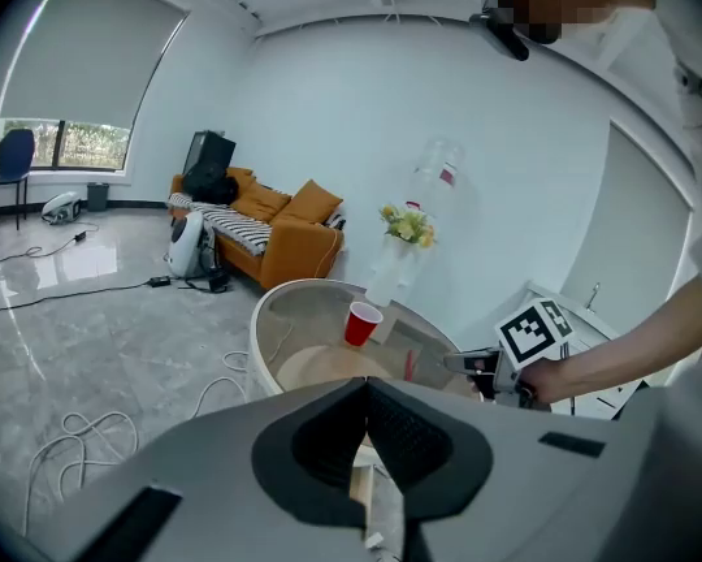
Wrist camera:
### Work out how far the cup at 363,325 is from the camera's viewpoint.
around 39.3 cm

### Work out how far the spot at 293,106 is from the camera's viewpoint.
around 151.3 cm

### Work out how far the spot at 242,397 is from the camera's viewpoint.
around 60.9 cm

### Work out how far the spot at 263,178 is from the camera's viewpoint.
around 177.9 cm

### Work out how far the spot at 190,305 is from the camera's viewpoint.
around 89.4 cm

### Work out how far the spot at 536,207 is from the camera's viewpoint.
around 92.7 cm

